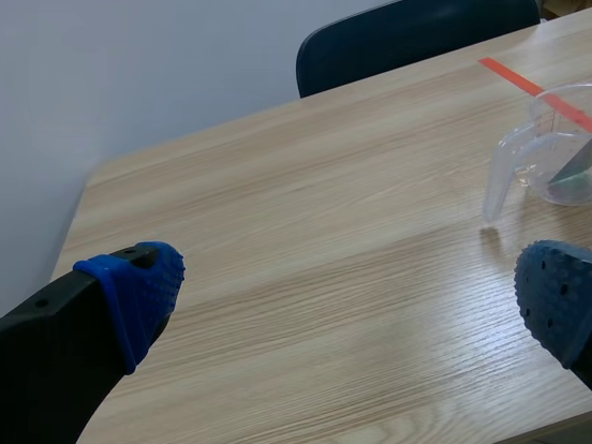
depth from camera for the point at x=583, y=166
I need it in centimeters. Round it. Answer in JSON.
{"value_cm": 36}
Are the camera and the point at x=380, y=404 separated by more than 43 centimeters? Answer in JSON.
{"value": false}
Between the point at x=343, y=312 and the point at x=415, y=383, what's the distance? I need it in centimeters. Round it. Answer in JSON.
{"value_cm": 9}
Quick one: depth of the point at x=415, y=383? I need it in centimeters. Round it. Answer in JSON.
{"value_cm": 31}
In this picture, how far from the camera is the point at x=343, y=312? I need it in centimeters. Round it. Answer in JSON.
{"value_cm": 38}
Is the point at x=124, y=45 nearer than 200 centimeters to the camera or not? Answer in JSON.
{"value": true}
